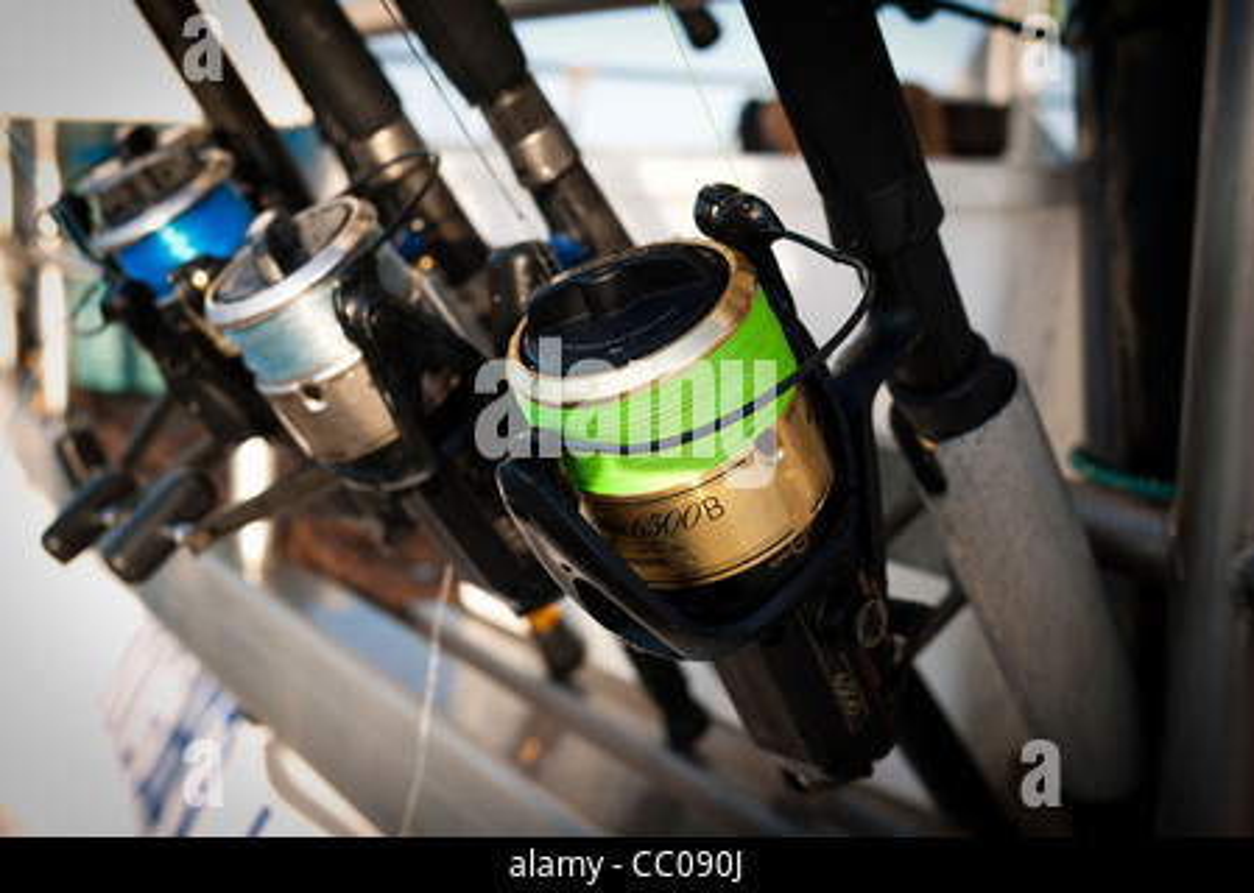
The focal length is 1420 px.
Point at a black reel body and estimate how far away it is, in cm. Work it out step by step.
Location: (375, 383)
Opposite edges: (266, 230), (532, 609)
Apparent span = sqrt((532 - 266)**2 + (609 - 230)**2) = 463 px
Real span ~ 12.5 cm
Distance from the camera = focal length * real span / apparent span = 1420 * 12.5 / 463 = 38.3 cm
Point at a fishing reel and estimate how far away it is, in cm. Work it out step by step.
Location: (716, 478)
Opposite edges: (621, 255), (844, 779)
Apparent span = sqrt((844 - 621)**2 + (779 - 255)**2) = 569 px
Real span ~ 12.5 cm
Distance from the camera = focal length * real span / apparent span = 1420 * 12.5 / 569 = 31.2 cm
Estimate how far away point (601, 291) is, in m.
0.305
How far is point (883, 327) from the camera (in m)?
0.356
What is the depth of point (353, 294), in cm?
36.1
